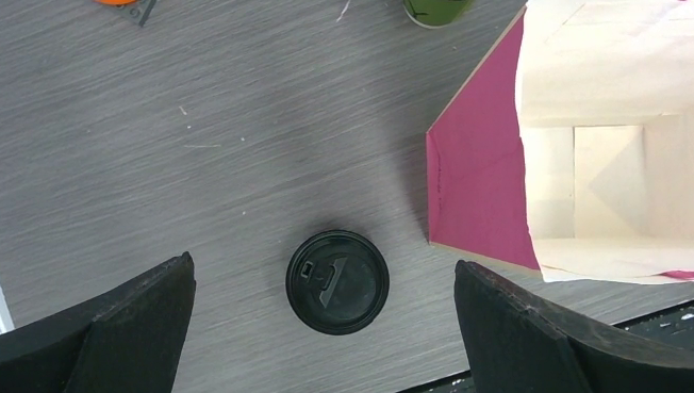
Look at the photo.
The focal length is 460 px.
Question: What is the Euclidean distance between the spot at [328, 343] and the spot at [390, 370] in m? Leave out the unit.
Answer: 0.067

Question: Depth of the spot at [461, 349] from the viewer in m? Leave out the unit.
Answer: 0.451

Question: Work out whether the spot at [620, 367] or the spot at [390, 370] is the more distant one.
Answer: spot at [390, 370]

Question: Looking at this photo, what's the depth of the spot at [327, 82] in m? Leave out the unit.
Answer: 0.456

